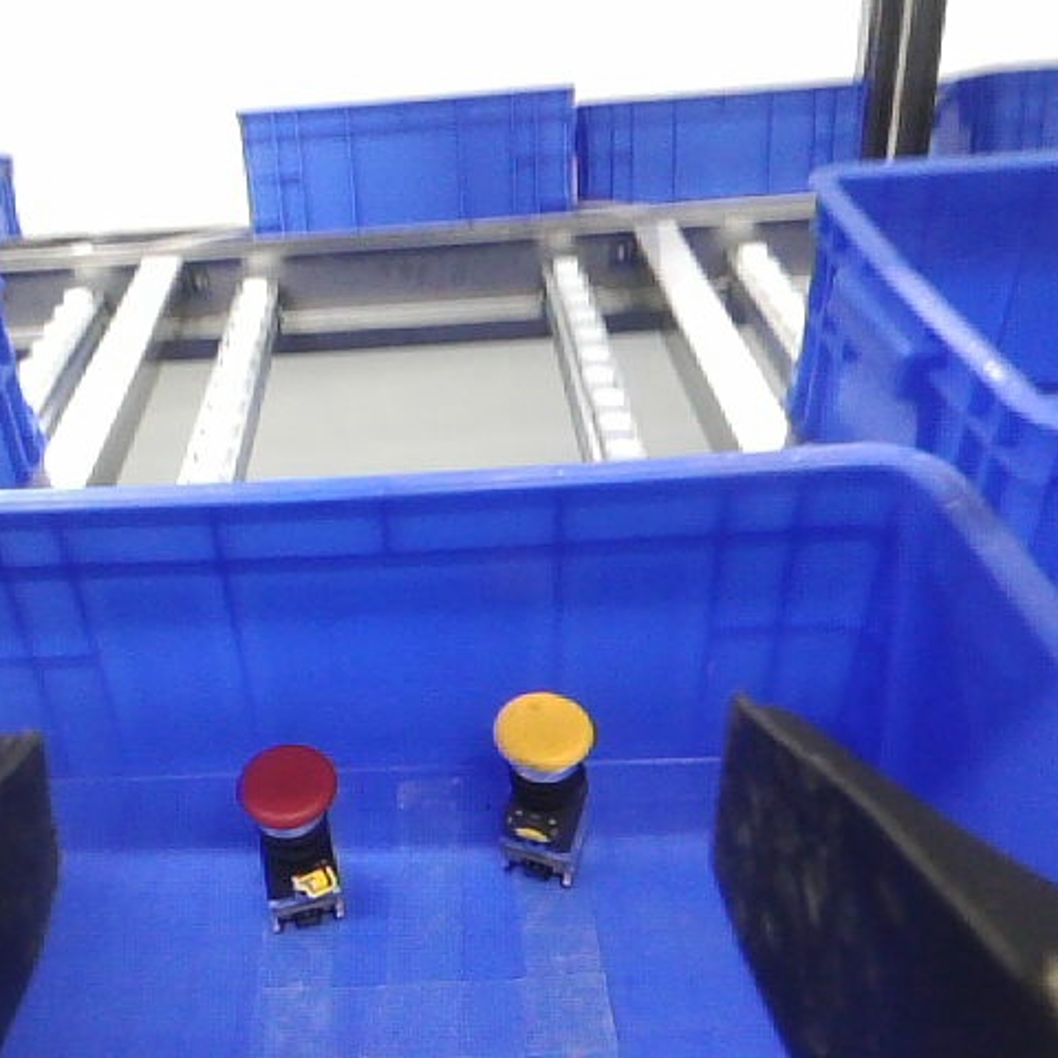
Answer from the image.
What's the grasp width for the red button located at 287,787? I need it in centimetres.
3.7
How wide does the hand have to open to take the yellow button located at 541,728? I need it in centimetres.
3.8
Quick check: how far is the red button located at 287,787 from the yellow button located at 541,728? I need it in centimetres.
10.1
